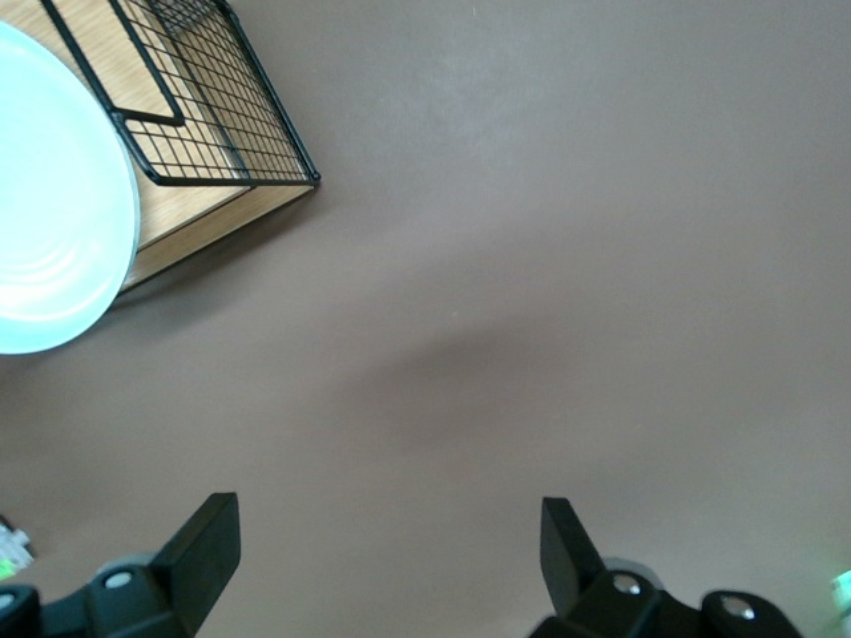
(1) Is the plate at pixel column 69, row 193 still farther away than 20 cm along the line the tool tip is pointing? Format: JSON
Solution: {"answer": false}
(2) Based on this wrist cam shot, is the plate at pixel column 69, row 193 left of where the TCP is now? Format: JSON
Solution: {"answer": true}
